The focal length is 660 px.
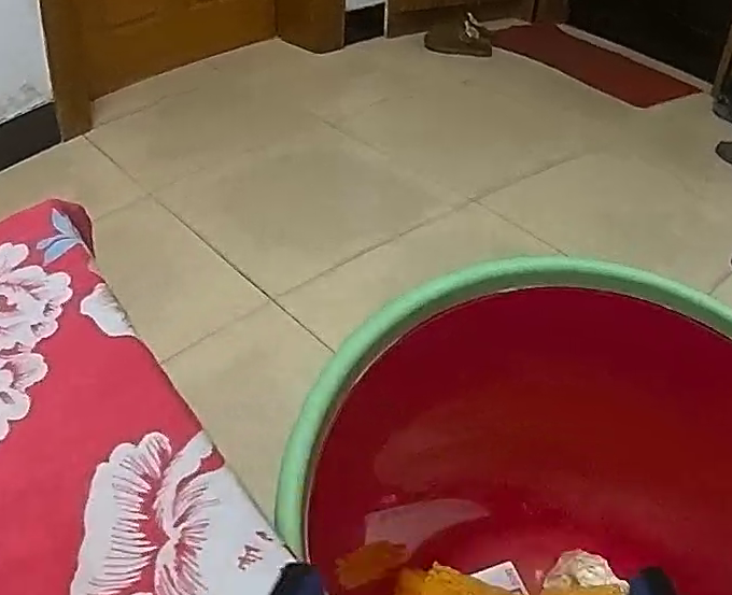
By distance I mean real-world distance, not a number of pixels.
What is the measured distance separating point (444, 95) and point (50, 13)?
111.8 cm

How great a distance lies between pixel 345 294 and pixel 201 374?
290mm

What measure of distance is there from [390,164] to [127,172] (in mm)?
629

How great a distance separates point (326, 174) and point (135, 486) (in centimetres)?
132.0

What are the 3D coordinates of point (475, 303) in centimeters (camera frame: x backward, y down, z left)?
(-29.0, 0.3, -4.8)

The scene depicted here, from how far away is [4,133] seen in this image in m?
1.542

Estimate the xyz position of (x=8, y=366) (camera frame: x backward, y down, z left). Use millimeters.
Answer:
(-242, 22, 147)

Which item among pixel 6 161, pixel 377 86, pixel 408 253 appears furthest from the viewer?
pixel 377 86

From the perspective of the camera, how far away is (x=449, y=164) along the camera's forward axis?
4.995 feet

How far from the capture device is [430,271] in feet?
3.946

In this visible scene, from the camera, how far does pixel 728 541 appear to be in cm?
29.6

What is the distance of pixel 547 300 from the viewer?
11.66 inches

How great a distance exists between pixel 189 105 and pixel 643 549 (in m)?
1.736

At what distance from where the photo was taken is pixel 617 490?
1.184ft

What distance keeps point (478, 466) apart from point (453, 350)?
0.299 feet

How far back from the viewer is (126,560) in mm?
178

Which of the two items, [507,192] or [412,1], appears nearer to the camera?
[507,192]

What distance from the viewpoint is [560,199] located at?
1.413 metres

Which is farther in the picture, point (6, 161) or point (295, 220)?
point (6, 161)

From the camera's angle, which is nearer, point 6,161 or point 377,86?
point 6,161

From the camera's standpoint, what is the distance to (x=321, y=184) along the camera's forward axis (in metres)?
1.441

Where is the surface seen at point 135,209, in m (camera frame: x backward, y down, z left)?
(-1.388, -0.204, 0.508)

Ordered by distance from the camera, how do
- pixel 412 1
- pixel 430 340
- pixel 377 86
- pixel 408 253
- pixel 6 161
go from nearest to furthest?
pixel 430 340 < pixel 408 253 < pixel 6 161 < pixel 377 86 < pixel 412 1
